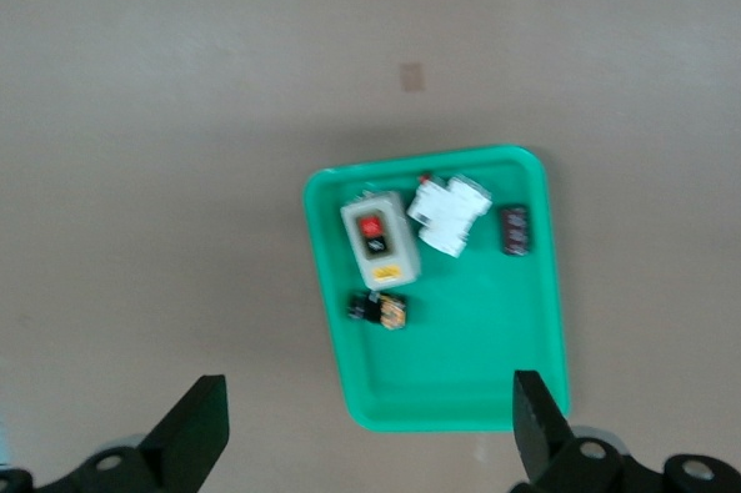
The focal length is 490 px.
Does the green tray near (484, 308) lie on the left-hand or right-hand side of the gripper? Right
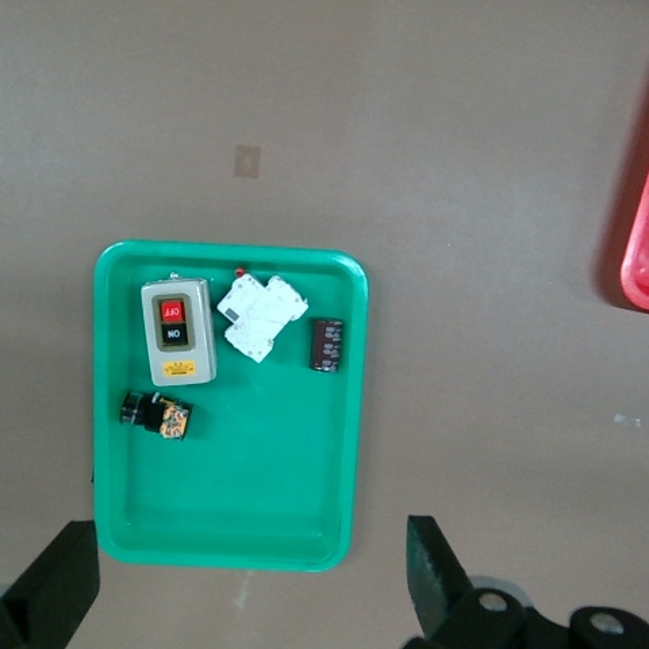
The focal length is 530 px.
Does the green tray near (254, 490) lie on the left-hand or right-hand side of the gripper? Left
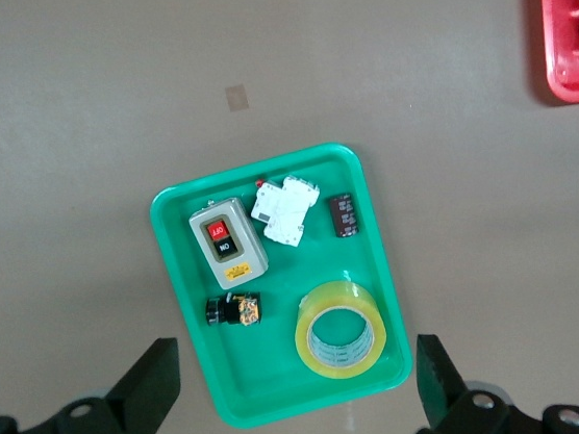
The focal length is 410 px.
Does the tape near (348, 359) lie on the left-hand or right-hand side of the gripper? Right
